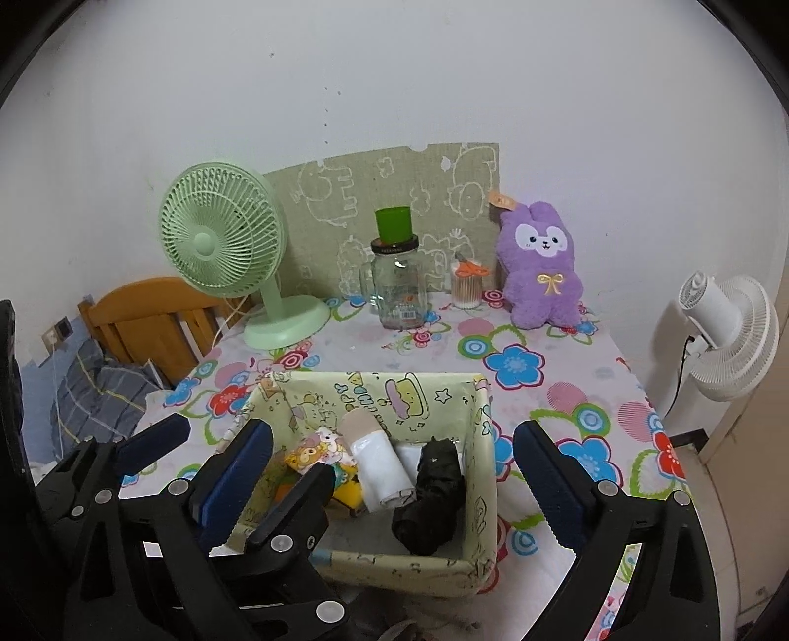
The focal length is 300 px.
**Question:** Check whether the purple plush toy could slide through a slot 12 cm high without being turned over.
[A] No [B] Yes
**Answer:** [A] No

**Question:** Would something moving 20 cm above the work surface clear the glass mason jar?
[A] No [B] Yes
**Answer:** [B] Yes

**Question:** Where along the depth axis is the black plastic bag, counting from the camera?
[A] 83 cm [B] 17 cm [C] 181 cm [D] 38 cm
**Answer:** [B] 17 cm

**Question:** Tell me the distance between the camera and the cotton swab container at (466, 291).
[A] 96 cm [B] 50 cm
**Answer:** [B] 50 cm

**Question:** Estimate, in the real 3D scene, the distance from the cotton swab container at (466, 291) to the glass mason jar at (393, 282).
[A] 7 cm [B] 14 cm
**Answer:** [B] 14 cm

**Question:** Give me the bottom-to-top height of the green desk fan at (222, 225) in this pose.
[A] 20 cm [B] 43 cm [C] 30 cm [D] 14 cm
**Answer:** [C] 30 cm

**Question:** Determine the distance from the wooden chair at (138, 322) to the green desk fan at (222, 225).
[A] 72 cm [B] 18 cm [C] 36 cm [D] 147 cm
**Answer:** [A] 72 cm

